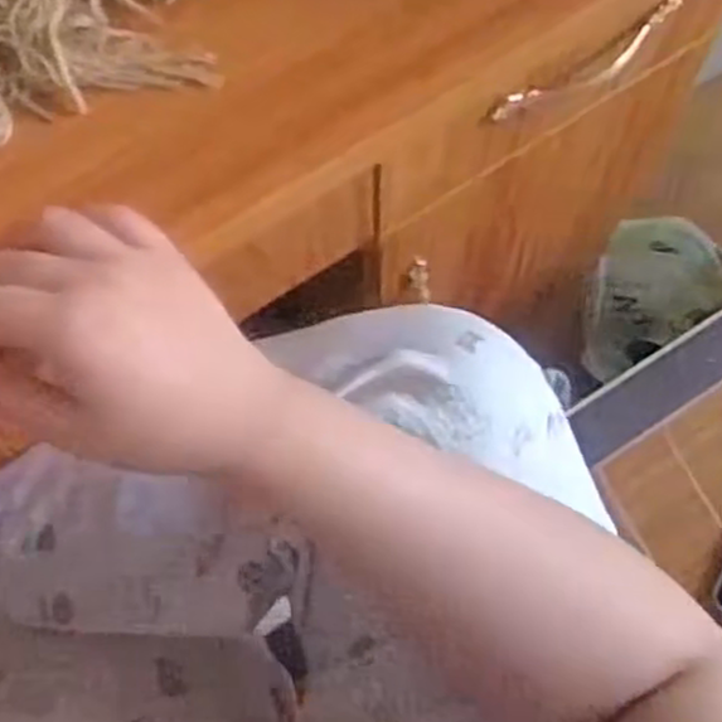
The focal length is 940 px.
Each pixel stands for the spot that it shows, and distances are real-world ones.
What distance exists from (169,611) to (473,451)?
195 millimetres

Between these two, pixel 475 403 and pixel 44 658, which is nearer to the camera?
pixel 475 403

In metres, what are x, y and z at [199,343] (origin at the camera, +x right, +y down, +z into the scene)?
(-0.065, -0.007, 0.381)

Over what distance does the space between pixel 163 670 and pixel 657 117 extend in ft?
1.754

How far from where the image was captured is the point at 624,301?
1068 mm

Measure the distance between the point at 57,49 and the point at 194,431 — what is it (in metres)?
0.188

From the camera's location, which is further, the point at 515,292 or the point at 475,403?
the point at 515,292

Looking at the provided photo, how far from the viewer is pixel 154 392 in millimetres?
363

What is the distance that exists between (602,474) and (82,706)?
43.5 cm

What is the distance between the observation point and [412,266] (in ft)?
2.241

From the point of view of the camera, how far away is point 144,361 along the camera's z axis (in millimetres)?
360

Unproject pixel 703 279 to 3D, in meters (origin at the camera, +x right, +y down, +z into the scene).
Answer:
(0.358, -0.085, 0.978)

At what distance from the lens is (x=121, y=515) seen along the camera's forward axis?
51.0cm

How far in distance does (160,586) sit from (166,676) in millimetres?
79

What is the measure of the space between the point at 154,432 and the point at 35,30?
0.640 feet

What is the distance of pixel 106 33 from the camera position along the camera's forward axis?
0.440 meters

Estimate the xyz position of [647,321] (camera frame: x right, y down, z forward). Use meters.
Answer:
(0.319, -0.043, 1.045)

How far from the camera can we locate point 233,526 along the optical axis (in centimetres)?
48.2

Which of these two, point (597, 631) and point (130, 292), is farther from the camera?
point (597, 631)

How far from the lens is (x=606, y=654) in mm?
420

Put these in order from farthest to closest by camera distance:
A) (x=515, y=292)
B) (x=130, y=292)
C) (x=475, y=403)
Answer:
(x=515, y=292) → (x=475, y=403) → (x=130, y=292)

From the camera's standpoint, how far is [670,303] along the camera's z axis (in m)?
1.018

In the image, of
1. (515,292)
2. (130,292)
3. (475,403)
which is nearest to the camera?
(130,292)
